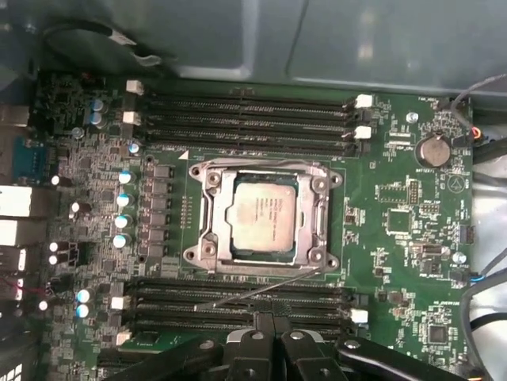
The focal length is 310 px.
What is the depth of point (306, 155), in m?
0.217
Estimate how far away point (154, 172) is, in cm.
20.8
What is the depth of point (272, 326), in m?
0.126
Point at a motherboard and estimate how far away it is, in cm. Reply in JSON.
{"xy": [207, 192], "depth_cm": 21.0}
